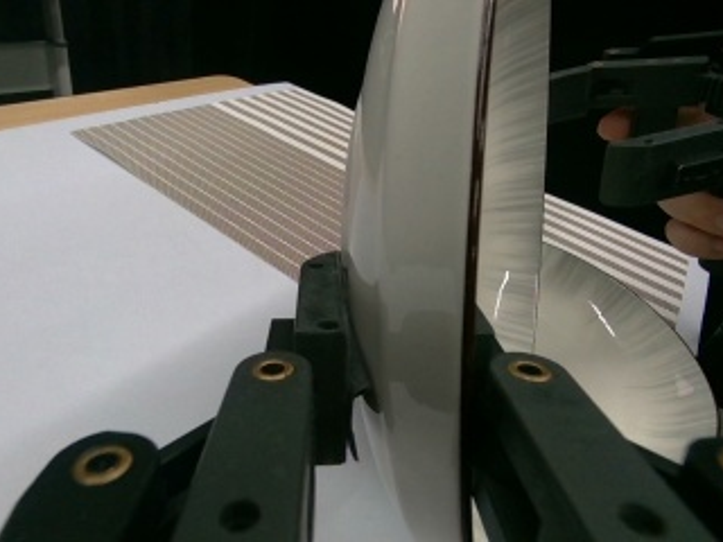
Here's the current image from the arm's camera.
> What's the camera depth reading for the surface at [450, 25]?
Options: 6.8 cm | 12.5 cm
6.8 cm
> How far into the scene is the surface at [157, 254], counting from the camera?
Options: 45.2 cm | 18.4 cm | 11.7 cm | 28.8 cm
28.8 cm
> The surface at [432, 513] is less than 16 cm from camera, true?
Options: Yes | No
Yes
> Which is further into the scene, the surface at [672, 71] or the surface at [340, 303]?
Options: the surface at [672, 71] | the surface at [340, 303]
the surface at [672, 71]
> Is the surface at [636, 403] nearer to the point the photo was taken from than the surface at [538, 513]?
Options: Yes | No
No
